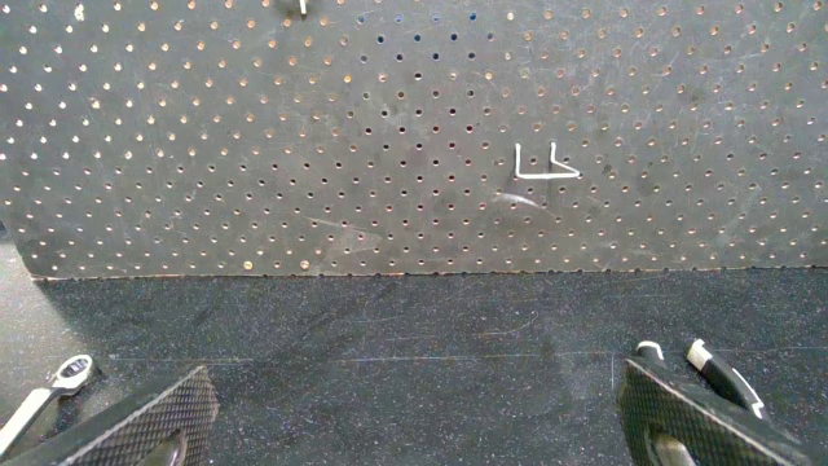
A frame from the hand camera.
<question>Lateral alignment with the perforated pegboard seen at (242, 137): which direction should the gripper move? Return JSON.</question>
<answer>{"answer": "left"}</answer>
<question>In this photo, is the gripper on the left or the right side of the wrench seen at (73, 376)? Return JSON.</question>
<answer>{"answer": "right"}</answer>
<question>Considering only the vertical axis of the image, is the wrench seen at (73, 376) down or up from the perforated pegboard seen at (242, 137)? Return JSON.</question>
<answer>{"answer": "down"}</answer>
